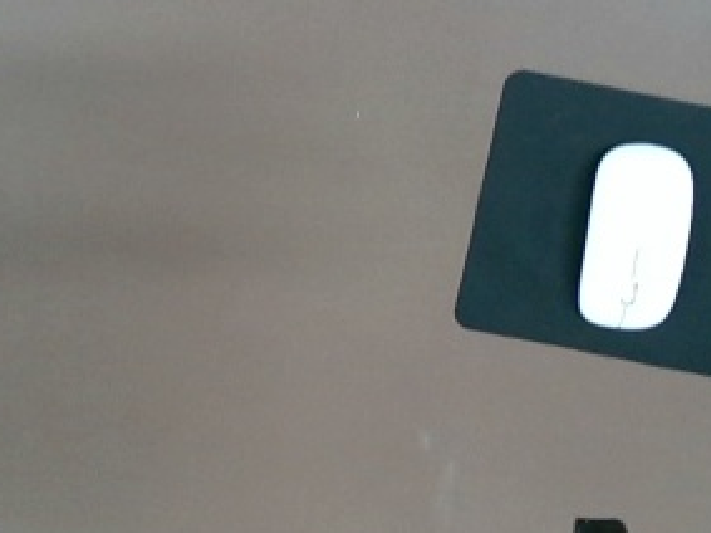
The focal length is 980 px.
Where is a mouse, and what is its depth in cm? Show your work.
Location: (641, 197)
Edges: (625, 331), (649, 144)
Span in the image = sqrt((649 - 625)^2 + (331 - 144)^2) = 189 px
True span: about 11.4 cm
Distance from the camera = focal length * true span / span in the image = 980 * 11.4 / 189 = 59.1 cm
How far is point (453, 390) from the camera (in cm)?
61.3
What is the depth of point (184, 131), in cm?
58.7
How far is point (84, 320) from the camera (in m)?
0.619
